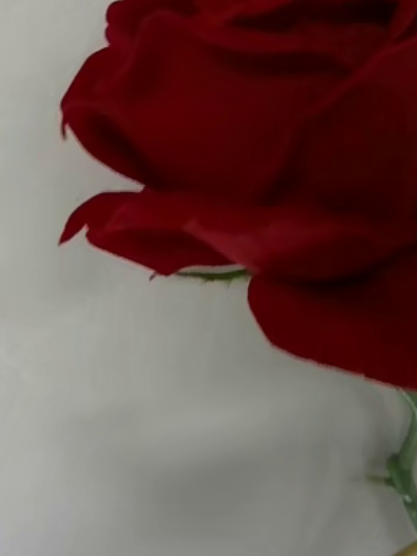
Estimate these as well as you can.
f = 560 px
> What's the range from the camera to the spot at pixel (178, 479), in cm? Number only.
16.8
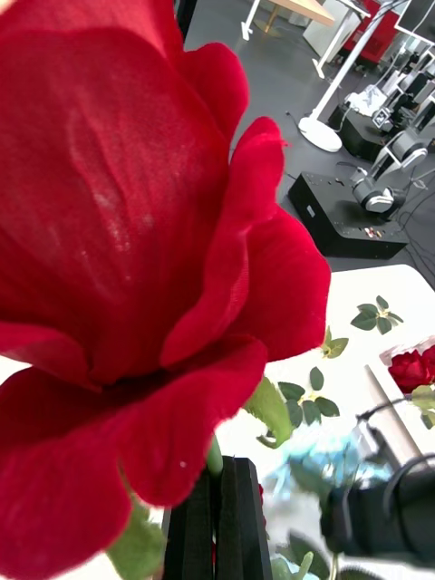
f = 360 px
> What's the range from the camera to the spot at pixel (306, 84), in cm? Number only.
406.8
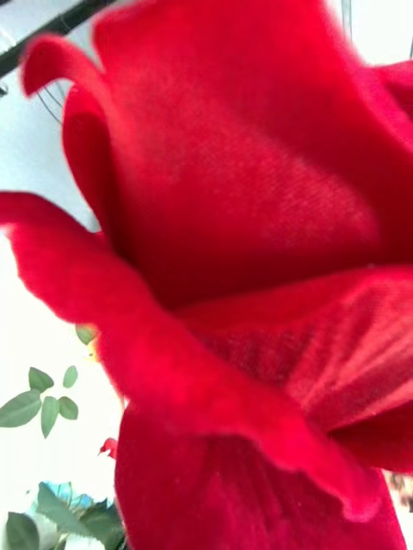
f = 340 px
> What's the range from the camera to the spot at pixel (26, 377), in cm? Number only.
47.9
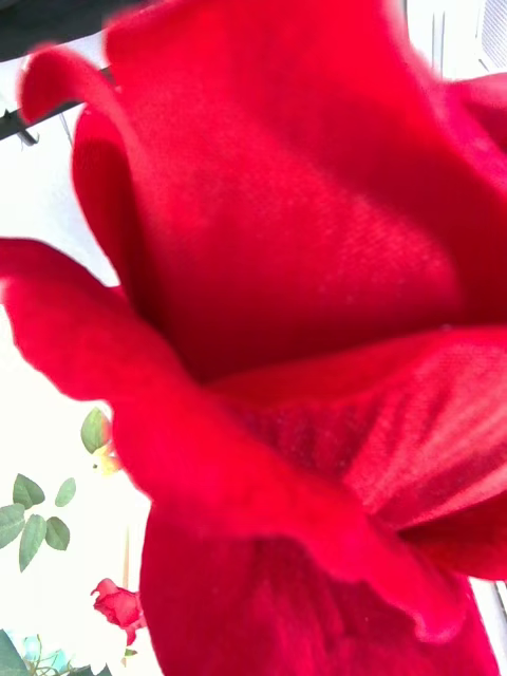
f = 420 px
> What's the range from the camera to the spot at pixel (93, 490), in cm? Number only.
58.5
